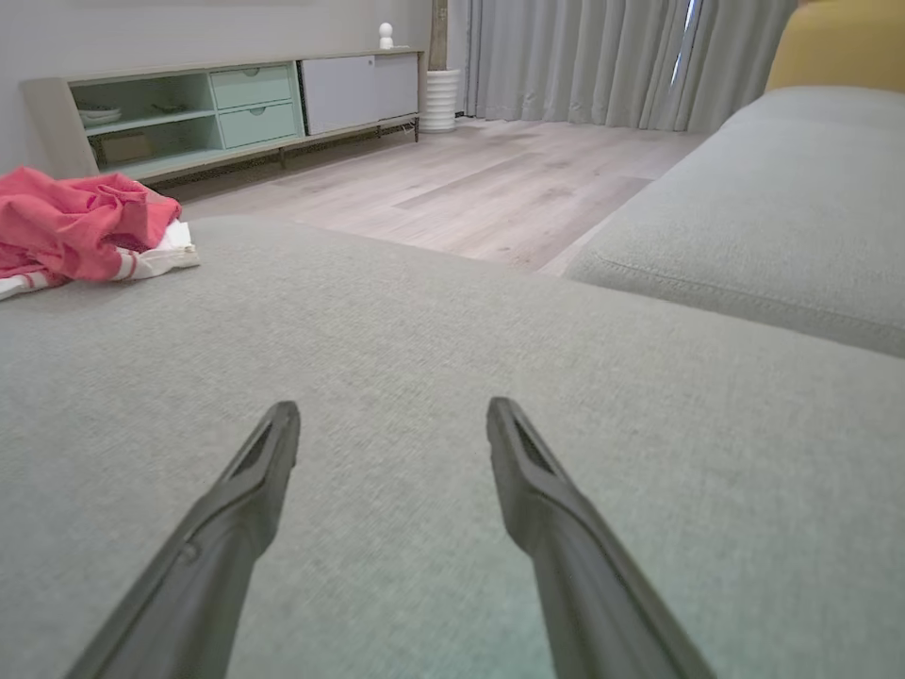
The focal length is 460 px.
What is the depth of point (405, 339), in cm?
26.8
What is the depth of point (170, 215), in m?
0.44
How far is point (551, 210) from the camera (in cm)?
167.9
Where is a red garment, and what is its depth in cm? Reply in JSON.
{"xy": [31, 223], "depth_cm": 34.5}
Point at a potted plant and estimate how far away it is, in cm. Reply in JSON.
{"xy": [437, 116], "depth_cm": 304.9}
